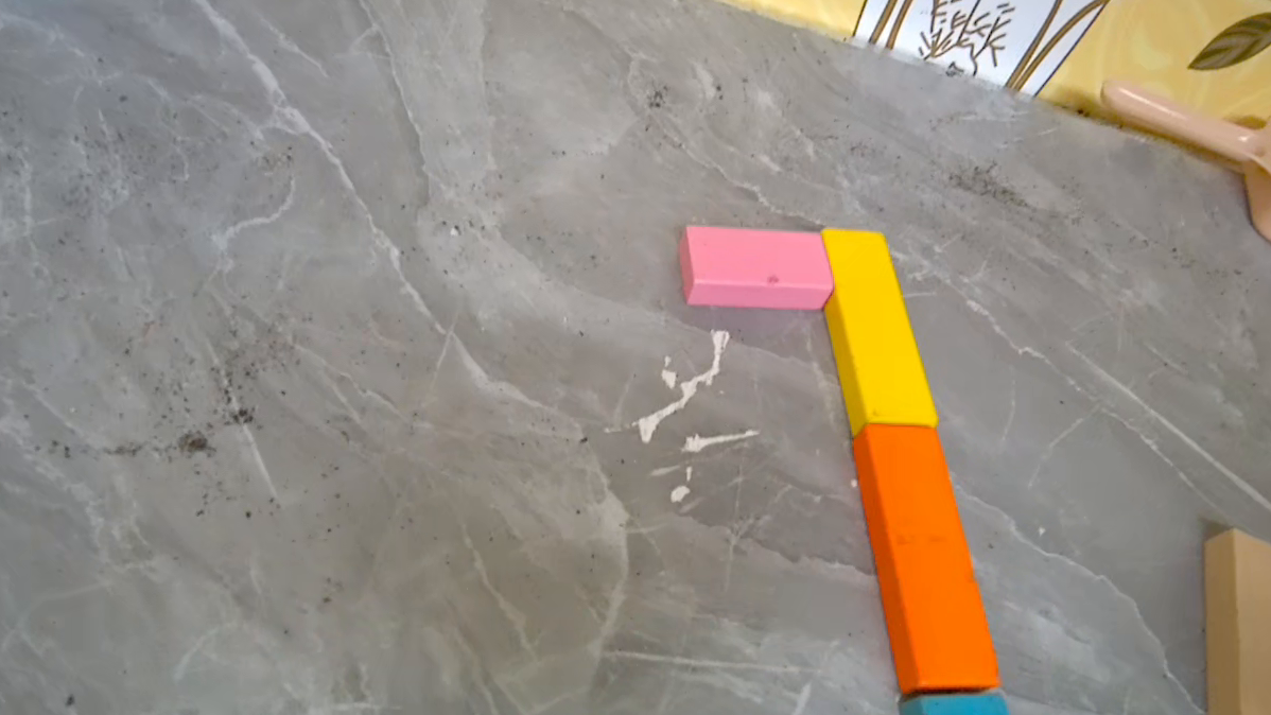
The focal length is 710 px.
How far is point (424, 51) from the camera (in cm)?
33.5
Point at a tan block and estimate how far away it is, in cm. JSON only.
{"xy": [1253, 603], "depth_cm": 26.1}
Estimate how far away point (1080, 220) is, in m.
0.369
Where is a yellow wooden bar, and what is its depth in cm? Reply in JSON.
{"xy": [878, 360], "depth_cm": 28.1}
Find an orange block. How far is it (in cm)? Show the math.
Position in the image: (942, 647)
Edge pixels: (897, 425), (951, 689)
Size in the image = √((951 - 897)² + (689 - 425)²) = 269 px
Physical size ≈ 8.9 cm
Distance = focal length × physical size / size in the image = 710 × 8.9 / 269 = 23.5 cm
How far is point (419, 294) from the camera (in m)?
0.271
